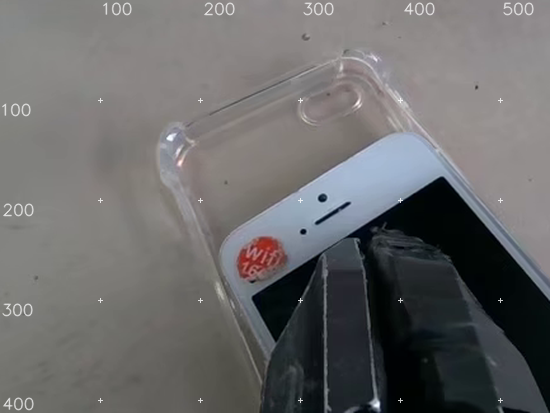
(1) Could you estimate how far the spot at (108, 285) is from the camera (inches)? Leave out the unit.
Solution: 4.7
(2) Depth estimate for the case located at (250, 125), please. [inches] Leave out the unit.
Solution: 5.1
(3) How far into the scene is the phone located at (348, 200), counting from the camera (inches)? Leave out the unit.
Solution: 4.4
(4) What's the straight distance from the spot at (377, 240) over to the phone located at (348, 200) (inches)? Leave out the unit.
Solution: 0.5
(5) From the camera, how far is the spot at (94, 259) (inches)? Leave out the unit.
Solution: 4.8
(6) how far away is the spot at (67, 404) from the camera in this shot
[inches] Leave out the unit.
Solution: 4.4
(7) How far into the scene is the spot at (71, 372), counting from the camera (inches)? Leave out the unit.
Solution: 4.5
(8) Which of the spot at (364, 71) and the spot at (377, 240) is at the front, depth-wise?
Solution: spot at (377, 240)
